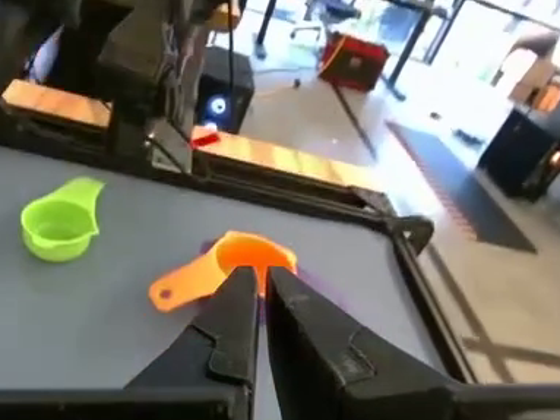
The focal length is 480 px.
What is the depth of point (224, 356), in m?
0.067
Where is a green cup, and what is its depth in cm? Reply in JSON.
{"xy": [57, 218], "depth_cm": 46.5}
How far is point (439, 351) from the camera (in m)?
0.492
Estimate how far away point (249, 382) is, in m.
0.063
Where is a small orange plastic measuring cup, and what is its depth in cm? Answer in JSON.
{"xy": [243, 249], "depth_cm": 46.4}
